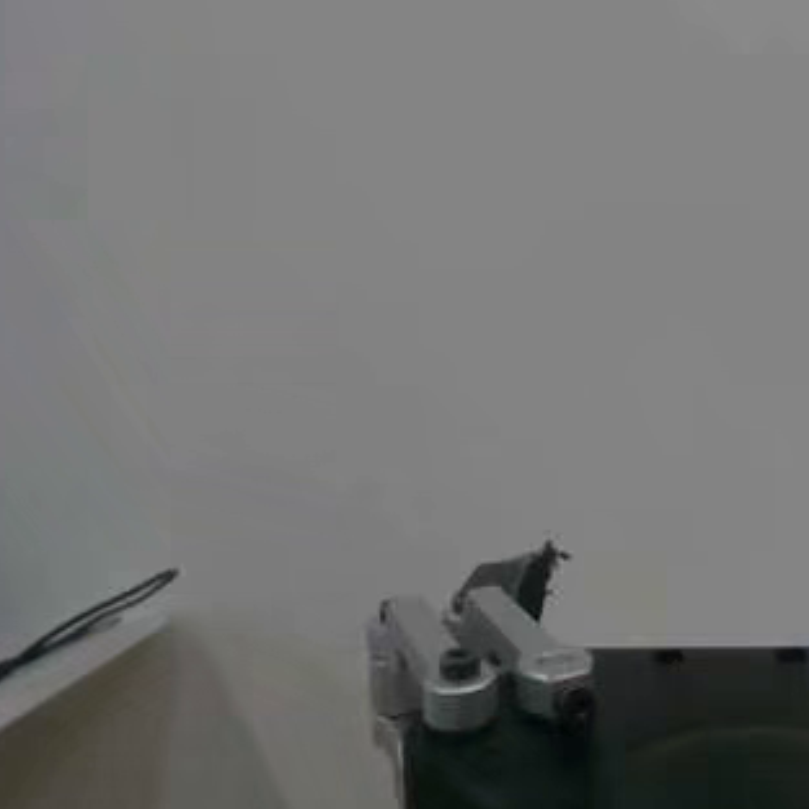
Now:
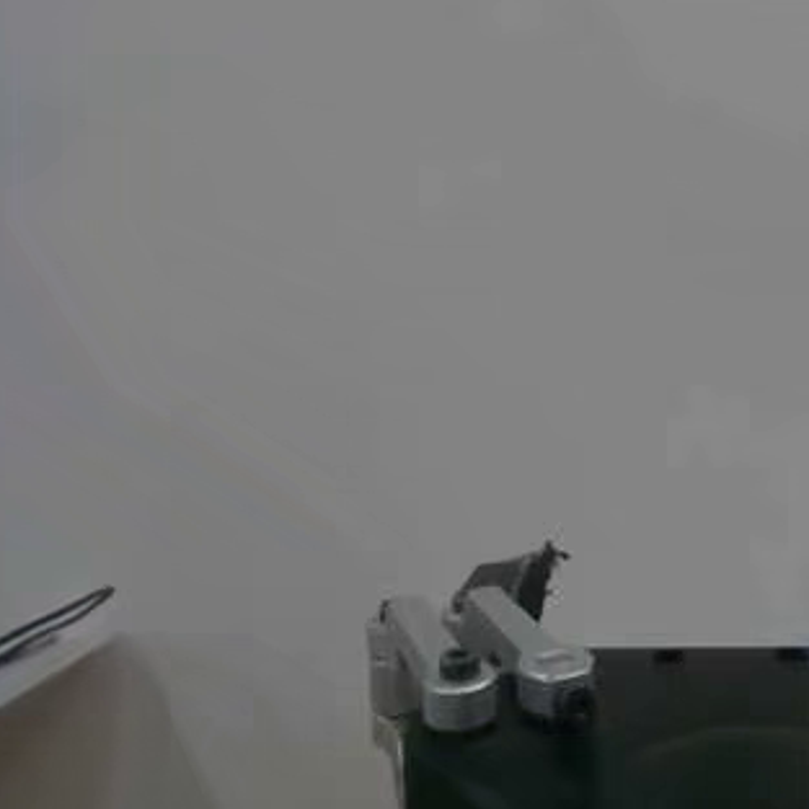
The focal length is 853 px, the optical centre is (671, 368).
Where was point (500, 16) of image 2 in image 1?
[556, 7]
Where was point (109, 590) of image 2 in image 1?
[173, 572]
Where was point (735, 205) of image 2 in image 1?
[789, 194]
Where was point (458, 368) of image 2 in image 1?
[513, 356]
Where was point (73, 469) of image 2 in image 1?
[138, 453]
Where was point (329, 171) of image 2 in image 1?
[387, 162]
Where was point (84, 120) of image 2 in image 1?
[149, 112]
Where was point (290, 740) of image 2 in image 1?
[347, 721]
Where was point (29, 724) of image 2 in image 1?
[97, 701]
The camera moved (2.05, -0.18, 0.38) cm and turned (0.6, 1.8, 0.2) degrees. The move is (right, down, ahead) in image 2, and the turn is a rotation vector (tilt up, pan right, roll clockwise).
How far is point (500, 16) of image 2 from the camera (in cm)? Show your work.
Match in image 1: (556, 7)
Lens distortion: small
Corrected for the turn = (556, 7) rotated by (-0.6, -1.8, -0.2) degrees = (528, 16)
Parallax in x = 528 - 500 = 28 px
Pixels from centre = 528 - 671 = -143 px
Depth = (focal length · move right - pixels from centre · move ahead) / parallax = (853 · 2.05 - (-143) · 0.38) / 28 = (1748.65 - (-54.34)) / 28 = 1802.99 / 28 = 64.4 cm
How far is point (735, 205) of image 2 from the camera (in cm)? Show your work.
Match in image 1: (789, 194)
Lens distortion: small
Corrected for the turn = (789, 194) rotated by (-0.6, -1.8, -0.2) degrees = (761, 204)
Parallax in x = 761 - 735 = 26 px
Pixels from centre = 761 - 671 = 90 px
Depth = (focal length · move right - pixels from centre · move ahead) / parallax = (853 · 2.05 - 90 · 0.38) / 26 = (1748.65 - 34.2) / 26 = 1714.45 / 26 = 65.9 cm
